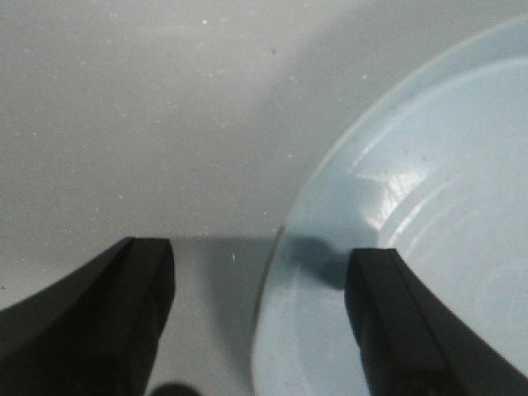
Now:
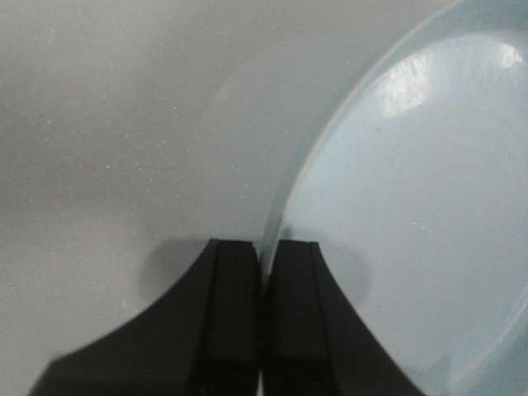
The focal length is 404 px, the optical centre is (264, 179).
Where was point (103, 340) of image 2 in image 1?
on the gripper
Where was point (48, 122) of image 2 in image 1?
out of view
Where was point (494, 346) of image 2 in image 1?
out of view
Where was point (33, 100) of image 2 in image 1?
out of view
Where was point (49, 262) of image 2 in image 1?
out of view
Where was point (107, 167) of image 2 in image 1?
out of view
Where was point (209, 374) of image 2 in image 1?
on the gripper
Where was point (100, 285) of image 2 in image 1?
out of view
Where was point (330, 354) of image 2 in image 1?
on the gripper
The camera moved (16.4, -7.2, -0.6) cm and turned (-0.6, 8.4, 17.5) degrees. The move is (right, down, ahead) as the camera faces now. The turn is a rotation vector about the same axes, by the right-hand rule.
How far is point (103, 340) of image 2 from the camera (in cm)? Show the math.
Match in image 1: it moves with the camera, so can't triangulate
Estimated depth ≈ 7.1 cm
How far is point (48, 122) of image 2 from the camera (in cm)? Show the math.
Match in image 1: out of view, so can't triangulate
Estimated depth ≈ 14.1 cm
